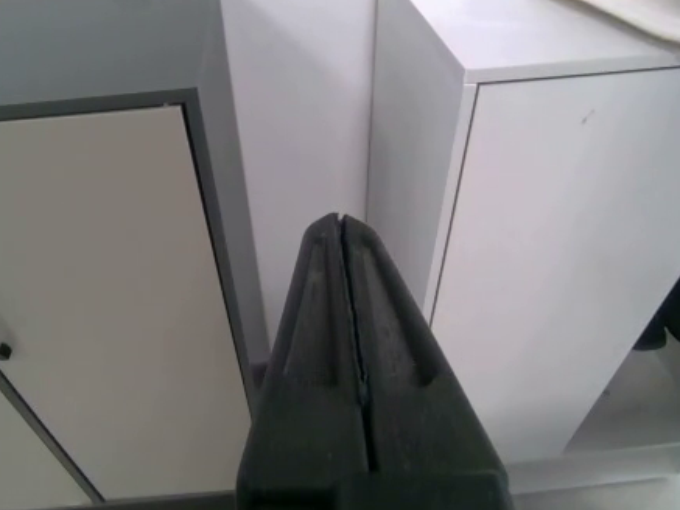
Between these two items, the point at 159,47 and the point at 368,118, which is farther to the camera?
the point at 368,118

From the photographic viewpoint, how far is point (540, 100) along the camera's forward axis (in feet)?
1.134

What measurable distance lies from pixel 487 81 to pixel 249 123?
1.213ft

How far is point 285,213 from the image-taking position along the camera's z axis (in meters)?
0.739

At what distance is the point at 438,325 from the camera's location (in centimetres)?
51.0

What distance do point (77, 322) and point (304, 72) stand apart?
369mm

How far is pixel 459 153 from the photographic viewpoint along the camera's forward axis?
0.368 meters

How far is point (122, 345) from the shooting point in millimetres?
461

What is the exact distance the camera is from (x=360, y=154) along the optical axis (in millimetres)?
688

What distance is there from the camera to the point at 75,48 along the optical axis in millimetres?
356

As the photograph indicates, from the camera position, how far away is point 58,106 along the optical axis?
0.988 ft

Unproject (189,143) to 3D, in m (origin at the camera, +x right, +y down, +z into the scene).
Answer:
(-0.099, -0.072, 0.326)

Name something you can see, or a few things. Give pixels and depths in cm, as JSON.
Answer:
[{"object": "cabinet", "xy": [550, 248], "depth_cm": 45.4}, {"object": "dark cupboard", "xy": [7, 61], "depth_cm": 34.5}]

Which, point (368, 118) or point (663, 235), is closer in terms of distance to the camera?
point (663, 235)

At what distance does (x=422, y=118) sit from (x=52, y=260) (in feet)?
1.037

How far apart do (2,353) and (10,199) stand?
0.587 ft

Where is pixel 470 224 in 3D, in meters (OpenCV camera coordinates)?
(0.102, -0.024, 0.418)

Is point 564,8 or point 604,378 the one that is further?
point 604,378
